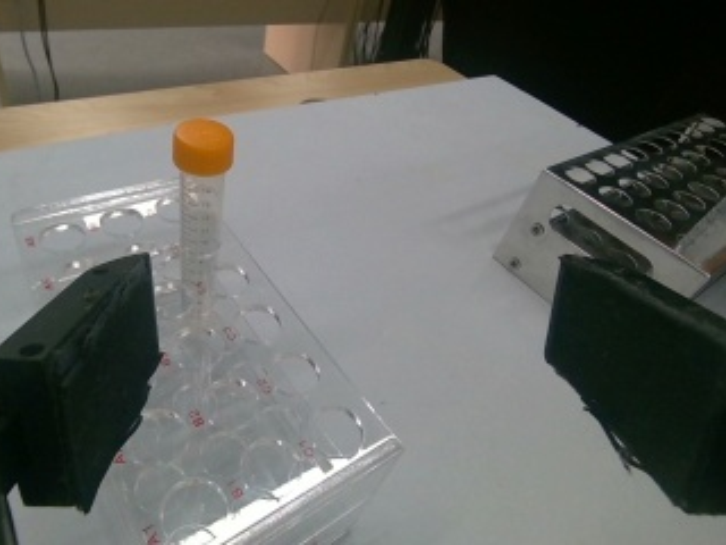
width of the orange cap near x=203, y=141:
0.02 m.
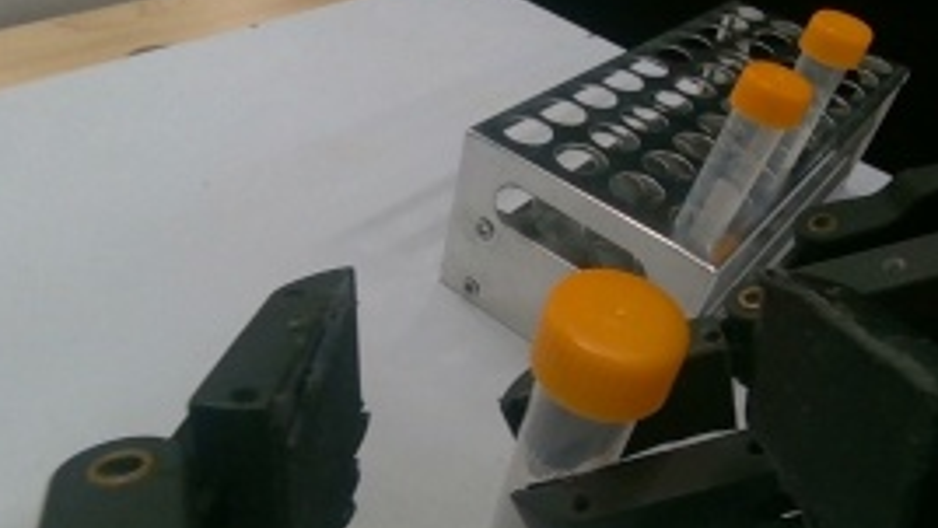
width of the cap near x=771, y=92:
0.02 m.
